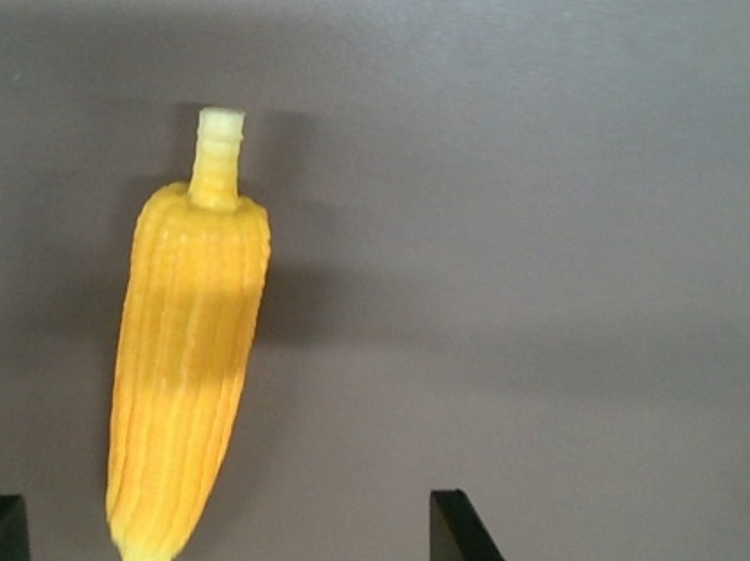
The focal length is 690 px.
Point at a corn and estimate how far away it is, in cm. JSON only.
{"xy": [203, 239], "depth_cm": 22.6}
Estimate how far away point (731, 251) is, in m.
0.26
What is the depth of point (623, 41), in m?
0.24
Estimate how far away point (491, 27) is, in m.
0.24
